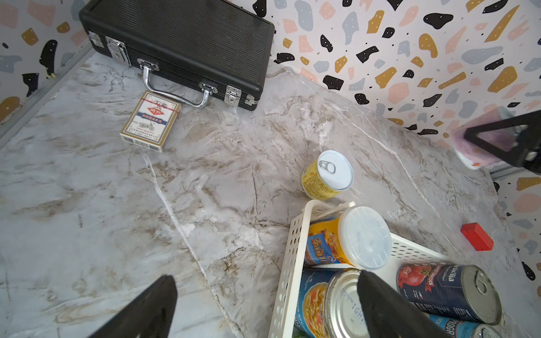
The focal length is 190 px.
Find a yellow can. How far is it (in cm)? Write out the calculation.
Pixel: (327, 176)
Edge pixels: (308, 195), (346, 160)
Apparent size = √((346 - 308)² + (195 - 160)²) = 52 px
True size ≈ 9.4 cm
Depth = focal length × true size / apparent size = 190 × 9.4 / 52 = 34.3 cm
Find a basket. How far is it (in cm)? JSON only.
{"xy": [408, 252], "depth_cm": 32.8}
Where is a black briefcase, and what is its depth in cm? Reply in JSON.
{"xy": [200, 42], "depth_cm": 34.1}
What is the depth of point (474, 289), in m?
0.278
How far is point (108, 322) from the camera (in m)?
0.066
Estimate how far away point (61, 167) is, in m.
0.260
